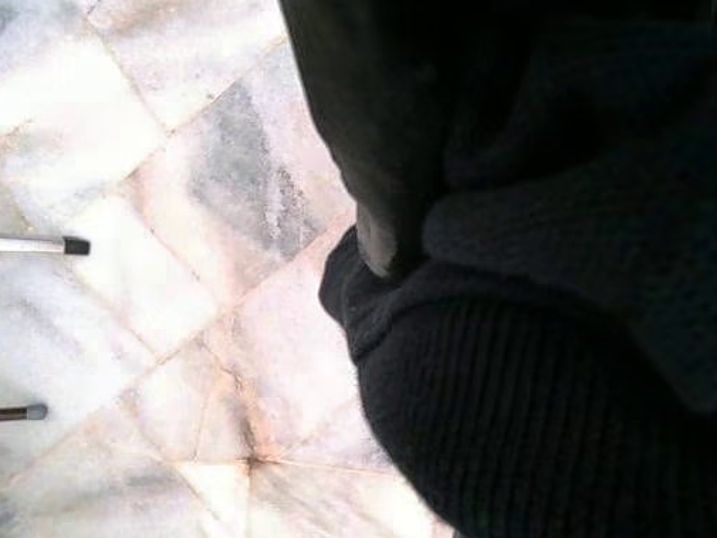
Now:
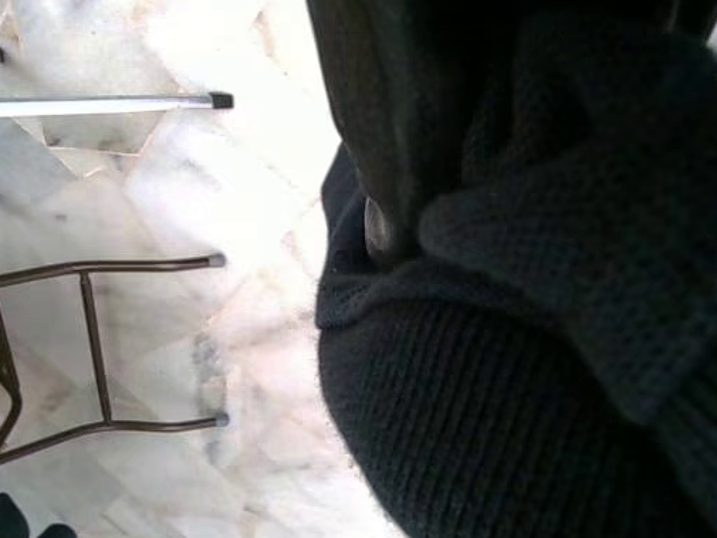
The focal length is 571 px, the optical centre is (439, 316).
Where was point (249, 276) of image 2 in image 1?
[73, 431]
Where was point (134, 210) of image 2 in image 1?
out of view
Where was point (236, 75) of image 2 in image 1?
[97, 224]
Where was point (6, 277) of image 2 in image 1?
out of view
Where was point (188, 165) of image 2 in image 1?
[22, 305]
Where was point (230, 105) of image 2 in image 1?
[85, 252]
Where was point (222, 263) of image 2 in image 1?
[42, 415]
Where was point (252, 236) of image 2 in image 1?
[85, 389]
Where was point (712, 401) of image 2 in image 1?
on the gripper
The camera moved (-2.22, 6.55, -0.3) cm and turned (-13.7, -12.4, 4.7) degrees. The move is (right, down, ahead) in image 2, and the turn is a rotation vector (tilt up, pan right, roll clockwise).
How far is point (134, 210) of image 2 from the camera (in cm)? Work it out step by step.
Same point in image 1: out of view, so can't triangulate
Depth by eye ~ 102.6 cm
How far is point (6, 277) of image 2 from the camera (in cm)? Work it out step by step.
Same point in image 1: out of view, so can't triangulate
Depth by eye ~ 86.3 cm
